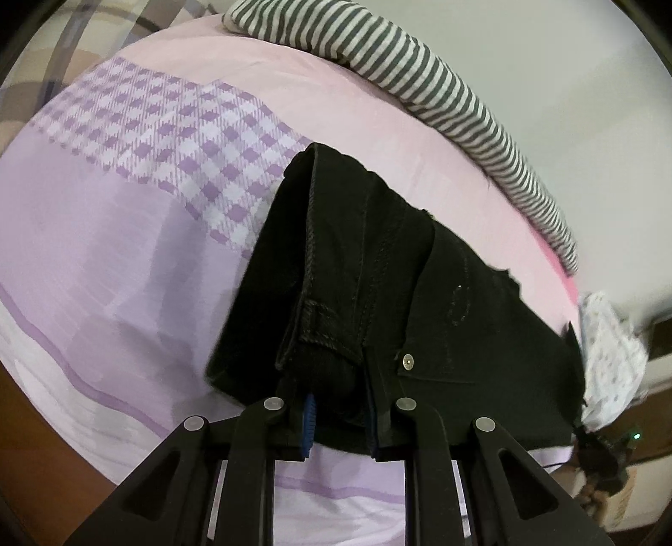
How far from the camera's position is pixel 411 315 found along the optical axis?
0.157m

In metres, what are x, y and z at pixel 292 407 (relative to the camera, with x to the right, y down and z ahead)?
(-0.014, 0.043, 0.076)

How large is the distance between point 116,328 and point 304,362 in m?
0.109

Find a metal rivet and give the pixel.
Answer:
[408, 361]

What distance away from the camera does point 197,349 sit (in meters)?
0.129

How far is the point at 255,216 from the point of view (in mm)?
178

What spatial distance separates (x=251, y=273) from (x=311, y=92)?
0.236 m

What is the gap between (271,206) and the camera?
18.5 centimetres

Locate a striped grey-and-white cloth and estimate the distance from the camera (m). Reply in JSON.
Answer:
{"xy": [422, 68], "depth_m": 0.277}

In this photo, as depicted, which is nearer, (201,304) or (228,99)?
(201,304)

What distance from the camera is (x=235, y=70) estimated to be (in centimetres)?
21.2

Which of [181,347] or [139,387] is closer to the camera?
[139,387]

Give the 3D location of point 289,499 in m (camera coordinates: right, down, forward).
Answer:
(-0.030, 0.140, 0.116)

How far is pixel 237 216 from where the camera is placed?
17.2 centimetres

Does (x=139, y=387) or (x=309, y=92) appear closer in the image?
(x=139, y=387)

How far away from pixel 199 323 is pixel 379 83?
379 millimetres

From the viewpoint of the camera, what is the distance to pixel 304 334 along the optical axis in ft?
0.292

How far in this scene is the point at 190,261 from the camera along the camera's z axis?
14.2 centimetres

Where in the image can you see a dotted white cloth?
(609, 357)

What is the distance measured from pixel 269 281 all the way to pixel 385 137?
0.784 feet
